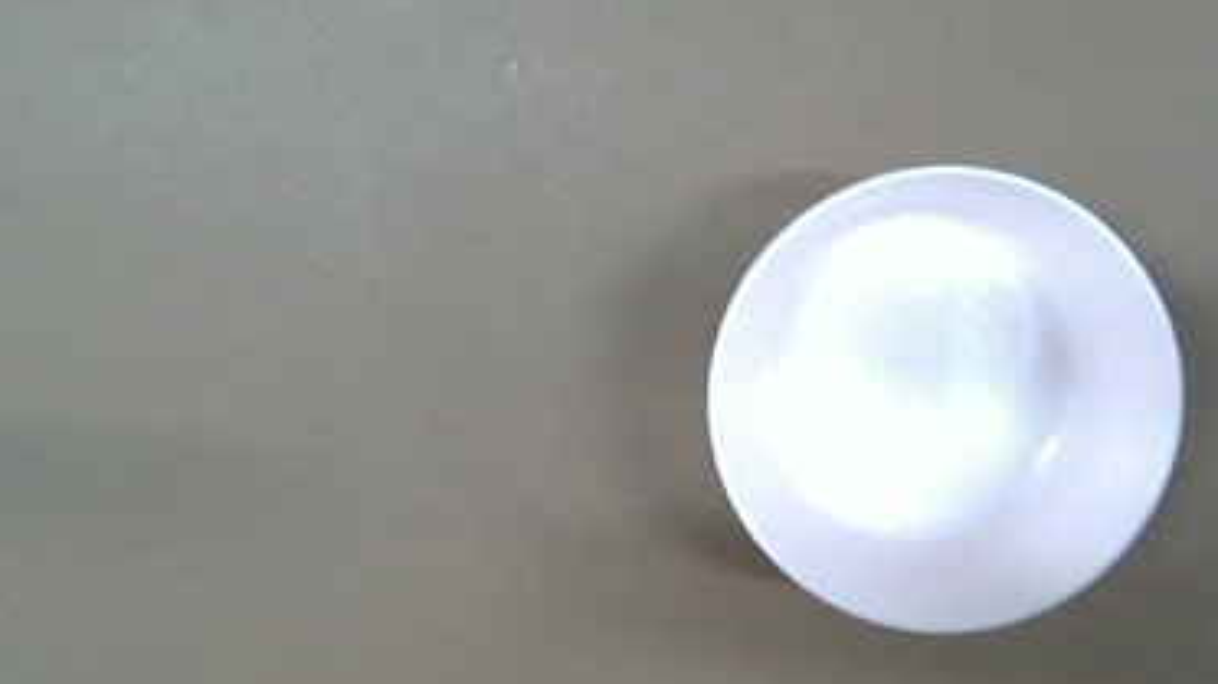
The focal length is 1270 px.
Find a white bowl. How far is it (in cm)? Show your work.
Pixel: (947, 378)
Edges: (708, 399), (1180, 399)
Span in pixels = 1180 - 708 = 472 px
Actual span: about 12.5 cm
Distance = focal length * actual span / span in pixels = 1270 * 12.5 / 472 = 33.6 cm
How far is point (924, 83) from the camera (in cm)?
35.4
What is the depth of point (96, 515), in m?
0.373
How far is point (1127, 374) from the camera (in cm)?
34.1
